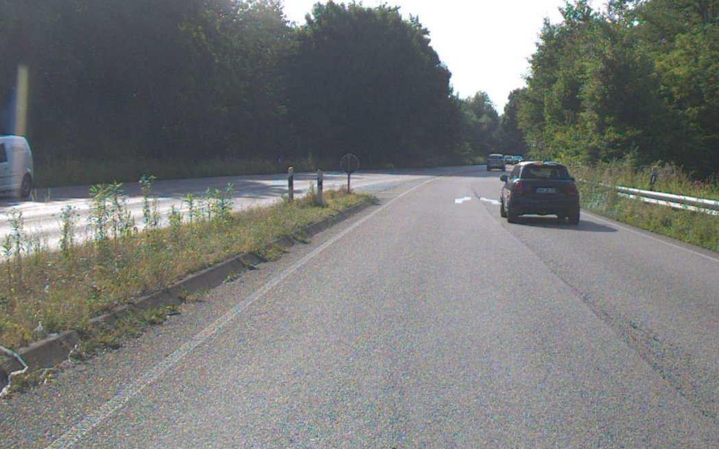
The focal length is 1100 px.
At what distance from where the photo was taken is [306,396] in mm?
7276

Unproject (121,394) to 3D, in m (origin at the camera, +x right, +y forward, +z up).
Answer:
(-1.53, 7.38, -1.04)

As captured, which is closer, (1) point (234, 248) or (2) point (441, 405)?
(2) point (441, 405)

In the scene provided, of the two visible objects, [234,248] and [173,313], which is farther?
[234,248]

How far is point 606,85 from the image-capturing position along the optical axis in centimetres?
5174

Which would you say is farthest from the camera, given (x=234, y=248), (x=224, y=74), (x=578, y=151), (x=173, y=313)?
(x=224, y=74)

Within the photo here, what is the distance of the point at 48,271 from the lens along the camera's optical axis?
441 inches

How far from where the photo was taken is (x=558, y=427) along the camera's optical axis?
647 centimetres

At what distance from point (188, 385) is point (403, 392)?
4.75 feet

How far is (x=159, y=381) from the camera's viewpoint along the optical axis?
777cm

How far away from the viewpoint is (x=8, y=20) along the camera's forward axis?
2009 inches

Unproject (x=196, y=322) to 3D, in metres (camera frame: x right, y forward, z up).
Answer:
(-1.47, 10.29, -0.85)

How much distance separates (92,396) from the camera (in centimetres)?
731

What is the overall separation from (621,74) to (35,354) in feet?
153

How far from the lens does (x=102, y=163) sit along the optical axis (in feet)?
189

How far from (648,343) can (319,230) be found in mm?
13474

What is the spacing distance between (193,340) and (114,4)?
51.0 m

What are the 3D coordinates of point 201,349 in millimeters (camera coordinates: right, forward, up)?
(-1250, 9033, -948)

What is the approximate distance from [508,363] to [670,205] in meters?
17.8

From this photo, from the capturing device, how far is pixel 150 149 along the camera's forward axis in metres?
67.6

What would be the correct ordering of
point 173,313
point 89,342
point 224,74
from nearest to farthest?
point 89,342, point 173,313, point 224,74

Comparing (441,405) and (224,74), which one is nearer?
(441,405)

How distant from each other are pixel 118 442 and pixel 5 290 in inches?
189
